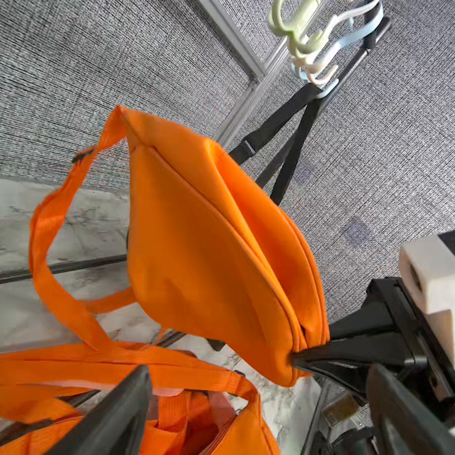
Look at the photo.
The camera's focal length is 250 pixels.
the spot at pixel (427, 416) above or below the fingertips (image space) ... below
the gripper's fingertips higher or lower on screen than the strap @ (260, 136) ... lower
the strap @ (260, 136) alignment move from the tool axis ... 0.9 cm right; 3.6 cm up
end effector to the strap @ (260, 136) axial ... 33.6 cm
